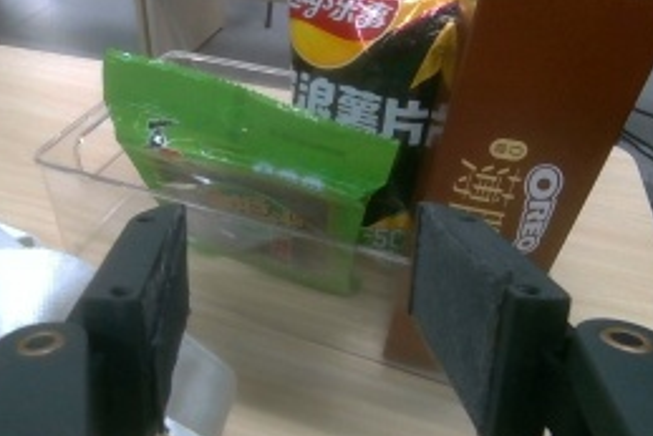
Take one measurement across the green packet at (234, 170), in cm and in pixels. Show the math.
Actual size ~ 10.7 cm
Edges: (116, 132), (365, 213)
Apparent size = sqrt((365 - 116)**2 + (213 - 132)**2) = 262 px
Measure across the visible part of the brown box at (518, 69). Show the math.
Actual size ~ 5.7 cm
Edges: (459, 39), (621, 122)
Apparent size = sqrt((621 - 459)**2 + (122 - 39)**2) = 182 px
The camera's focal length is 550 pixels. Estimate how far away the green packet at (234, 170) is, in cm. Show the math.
Depth = focal length * actual size / apparent size = 550 * 10.7 / 262 = 22.5 cm
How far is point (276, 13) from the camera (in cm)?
226.4
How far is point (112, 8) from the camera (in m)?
2.301
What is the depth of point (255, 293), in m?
0.311
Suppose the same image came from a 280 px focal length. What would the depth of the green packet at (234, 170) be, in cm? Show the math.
Depth = focal length * actual size / apparent size = 280 * 10.7 / 262 = 11.4 cm
